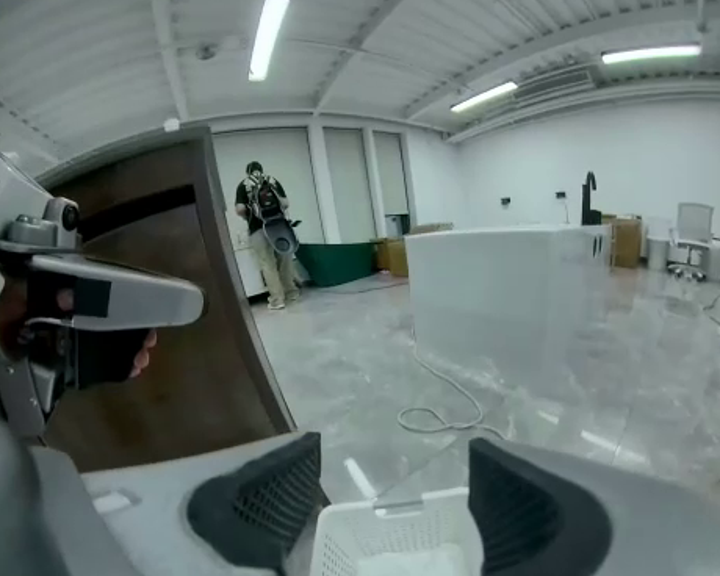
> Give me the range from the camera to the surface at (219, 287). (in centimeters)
27.1
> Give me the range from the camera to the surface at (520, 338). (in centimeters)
69.5
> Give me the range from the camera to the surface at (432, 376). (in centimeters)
94.0
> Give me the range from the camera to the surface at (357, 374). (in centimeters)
107.0
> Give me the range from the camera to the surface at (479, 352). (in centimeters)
86.4
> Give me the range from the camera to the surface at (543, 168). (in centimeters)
337.0
